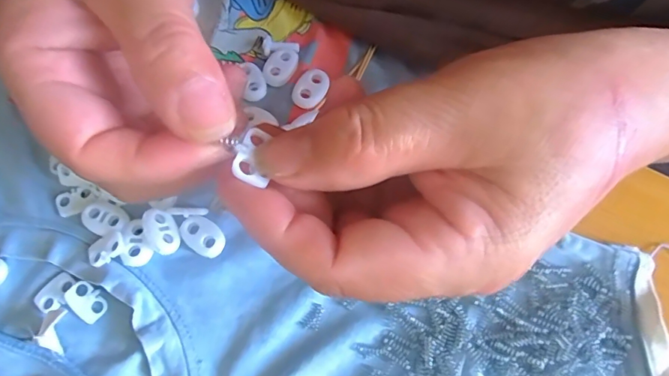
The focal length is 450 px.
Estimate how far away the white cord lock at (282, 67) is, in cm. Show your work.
Edges: (290, 47), (268, 85)
True size ≈ 2.3 cm
Size in pixels = √((290 - 268)² + (85 - 47)²) = 44 px
Depth = focal length × true size / size in pixels = 450 × 2.3 / 44 = 23.5 cm
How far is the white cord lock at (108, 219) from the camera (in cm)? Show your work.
Edges: (80, 219), (129, 219)
True size ≈ 2.2 cm
Size in pixels = 129 - 80 = 49 px
Depth = focal length × true size / size in pixels = 450 × 2.2 / 49 = 20.2 cm
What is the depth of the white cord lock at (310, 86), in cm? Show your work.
Edges: (320, 69), (301, 108)
True size ≈ 2.2 cm
Size in pixels = √((320 - 301)² + (108 - 69)²) = 43 px
Depth = focal length × true size / size in pixels = 450 × 2.2 / 43 = 23.0 cm
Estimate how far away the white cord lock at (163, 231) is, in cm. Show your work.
Edges: (161, 210), (161, 254)
True size ≈ 2.0 cm
Size in pixels = 254 - 210 = 44 px
Depth = focal length × true size / size in pixels = 450 × 2.0 / 44 = 20.5 cm
